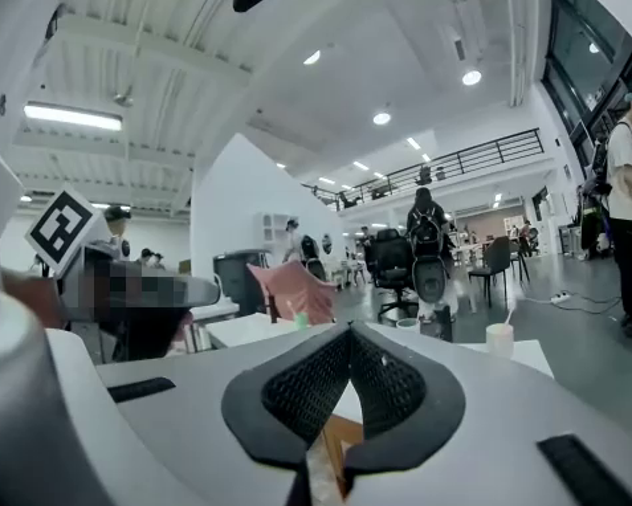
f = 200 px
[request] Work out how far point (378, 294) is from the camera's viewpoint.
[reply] Approximately 3.77 meters.
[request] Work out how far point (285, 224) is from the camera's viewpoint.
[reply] Approximately 4.30 meters.
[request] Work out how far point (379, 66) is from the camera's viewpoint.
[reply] Approximately 3.62 meters.
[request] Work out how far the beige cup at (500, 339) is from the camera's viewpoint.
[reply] Approximately 0.41 meters.
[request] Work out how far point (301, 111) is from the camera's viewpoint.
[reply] Approximately 5.47 meters.
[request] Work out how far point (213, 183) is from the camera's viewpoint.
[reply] Approximately 2.99 meters.
